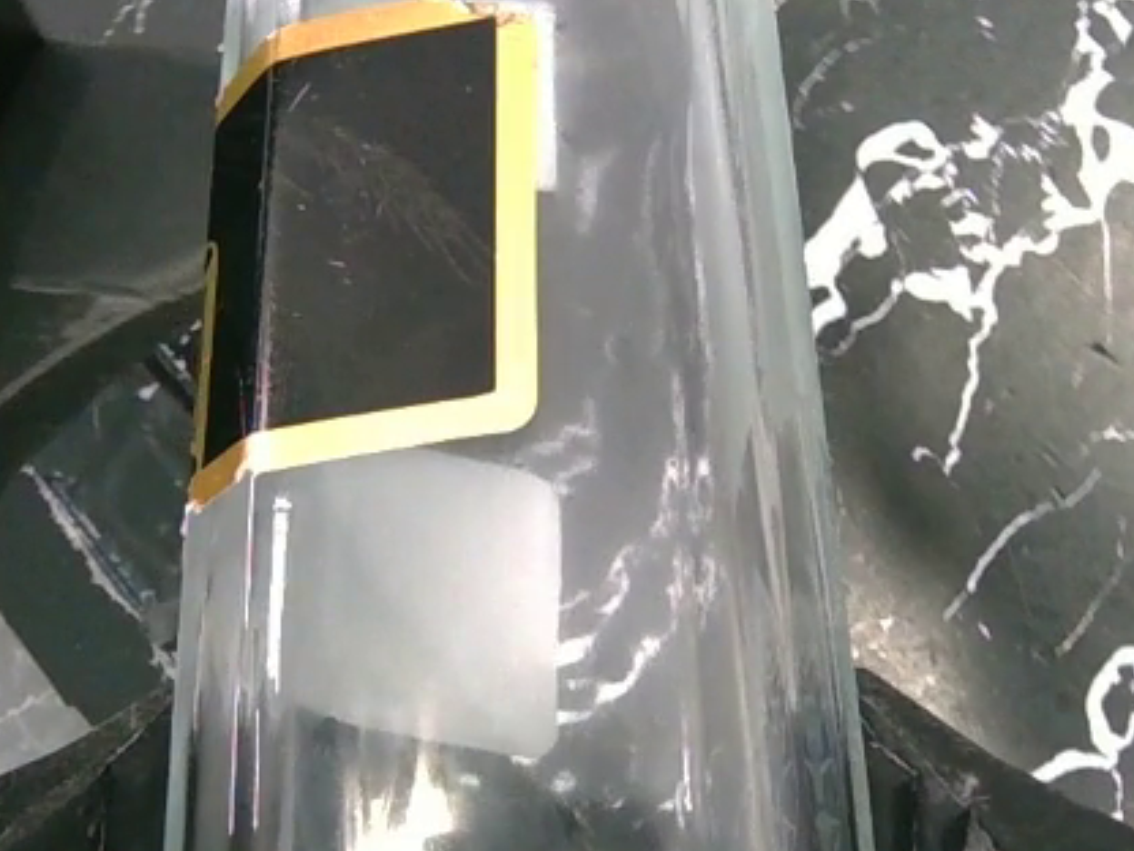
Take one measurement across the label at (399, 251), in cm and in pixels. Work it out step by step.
Real size ≈ 3.4 cm
Opposite edges: (211, 249), (535, 253)
Size in pixels = √((535 − 211)² + (253 − 249)²) = 324 px
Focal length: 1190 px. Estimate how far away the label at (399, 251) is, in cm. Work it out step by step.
Distance from the camera = focal length × real size ÷ size in pixels = 1190 × 3.4 ÷ 324 = 12.5 cm
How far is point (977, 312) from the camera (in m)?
0.306
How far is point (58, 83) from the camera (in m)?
0.198
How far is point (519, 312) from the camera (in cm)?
11.4
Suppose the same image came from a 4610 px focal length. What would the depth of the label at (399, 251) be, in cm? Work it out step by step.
Distance from the camera = focal length × real size ÷ size in pixels = 4610 × 3.4 ÷ 324 = 48.4 cm
